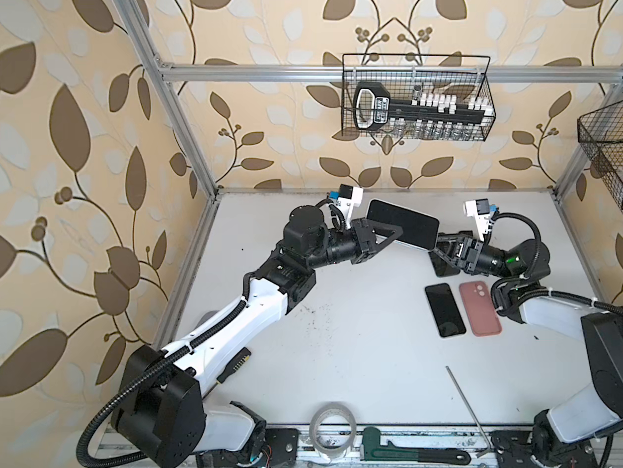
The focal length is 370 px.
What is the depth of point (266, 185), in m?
1.248
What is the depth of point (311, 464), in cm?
73.7
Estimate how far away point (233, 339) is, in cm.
48.4
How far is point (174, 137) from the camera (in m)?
1.066
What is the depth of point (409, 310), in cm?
95.1
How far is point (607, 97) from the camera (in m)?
0.986
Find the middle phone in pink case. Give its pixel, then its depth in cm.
(448, 320), 93.3 cm
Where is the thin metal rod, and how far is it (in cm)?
(488, 444), 75.5 cm
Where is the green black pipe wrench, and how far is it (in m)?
(372, 450), 0.739 m
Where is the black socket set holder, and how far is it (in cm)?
(373, 109), 85.1 cm
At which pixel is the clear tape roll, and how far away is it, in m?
(333, 452), 0.730 m
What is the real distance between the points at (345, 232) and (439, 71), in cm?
51.6
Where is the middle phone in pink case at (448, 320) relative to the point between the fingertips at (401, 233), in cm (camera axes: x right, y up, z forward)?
14.3, -22.5, 22.6
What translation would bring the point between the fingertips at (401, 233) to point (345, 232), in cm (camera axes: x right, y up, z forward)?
-10.7, 0.2, -4.0
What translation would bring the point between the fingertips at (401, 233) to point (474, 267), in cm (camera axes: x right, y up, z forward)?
13.6, -6.5, -1.3
